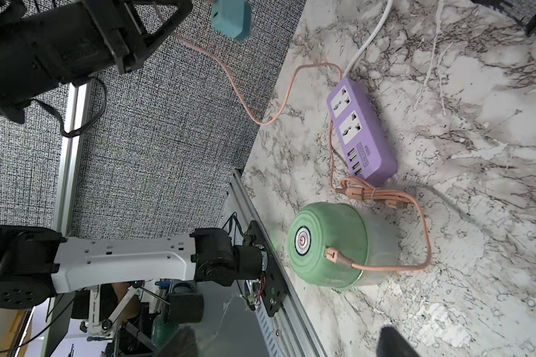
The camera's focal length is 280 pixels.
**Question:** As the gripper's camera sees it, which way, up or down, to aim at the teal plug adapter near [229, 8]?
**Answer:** up

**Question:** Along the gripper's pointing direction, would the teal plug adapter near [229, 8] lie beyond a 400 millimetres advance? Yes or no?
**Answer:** no

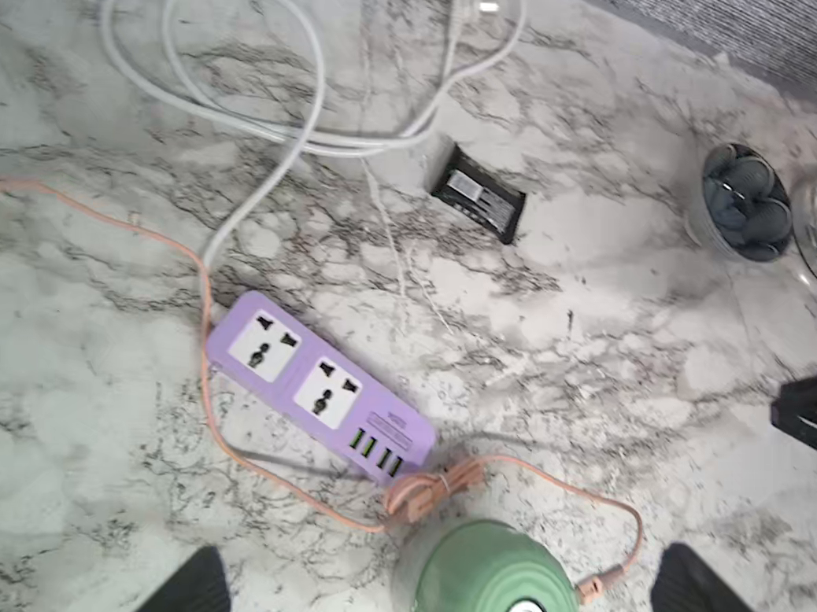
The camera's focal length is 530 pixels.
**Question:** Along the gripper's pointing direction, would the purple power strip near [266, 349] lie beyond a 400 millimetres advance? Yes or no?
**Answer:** no

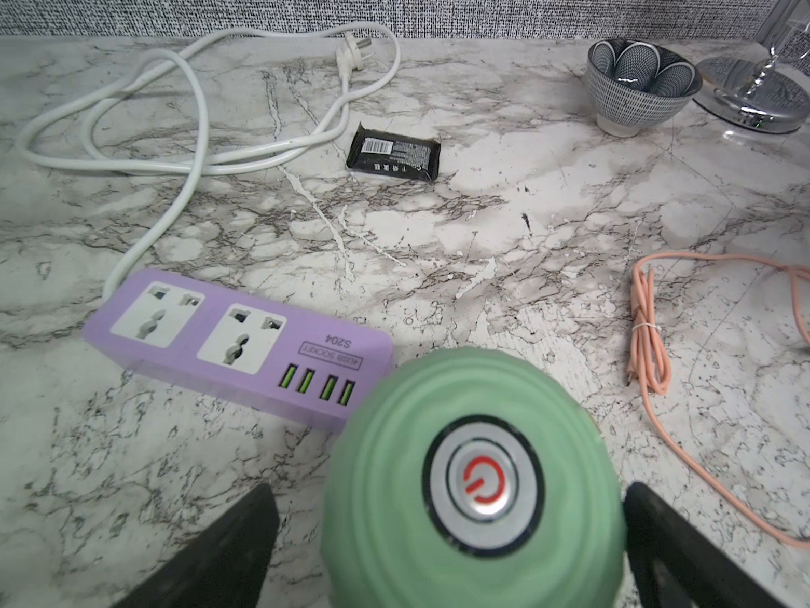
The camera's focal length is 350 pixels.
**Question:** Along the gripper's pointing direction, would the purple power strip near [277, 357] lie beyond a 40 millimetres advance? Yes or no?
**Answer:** yes

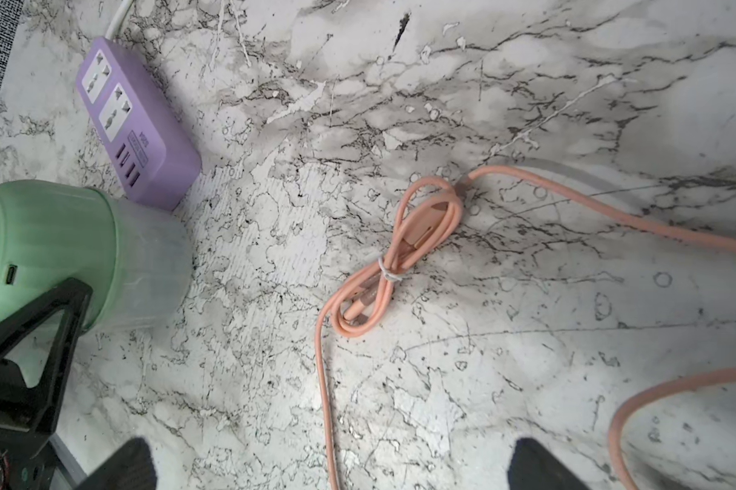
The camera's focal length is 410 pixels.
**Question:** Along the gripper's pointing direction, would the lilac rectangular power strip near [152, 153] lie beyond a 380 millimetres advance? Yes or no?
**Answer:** no

